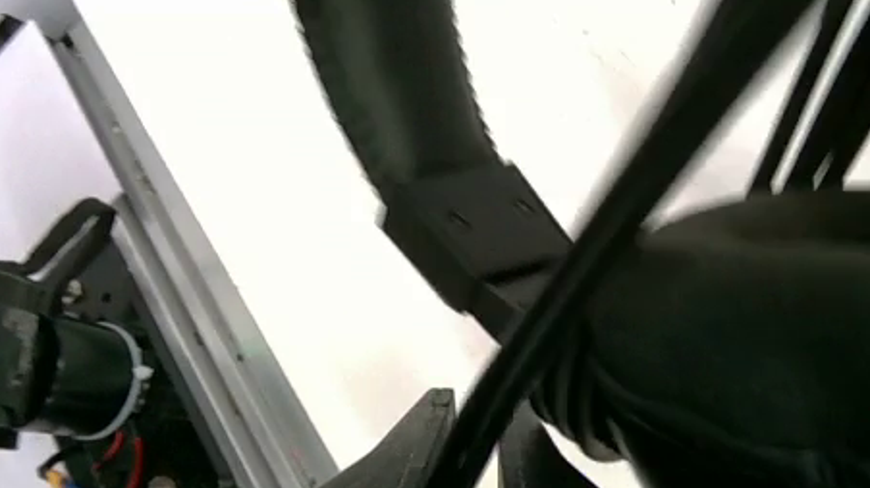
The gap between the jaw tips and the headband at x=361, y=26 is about 3 in.
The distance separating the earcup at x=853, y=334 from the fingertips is 3 in.
